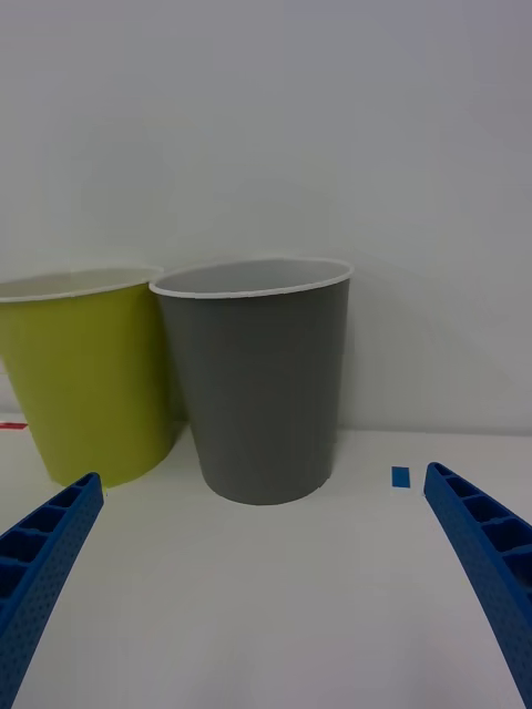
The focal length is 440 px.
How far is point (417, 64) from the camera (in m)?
0.44
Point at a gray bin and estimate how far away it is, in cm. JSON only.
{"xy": [259, 368], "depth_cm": 38.5}
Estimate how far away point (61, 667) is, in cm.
30.4
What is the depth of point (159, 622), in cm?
33.4
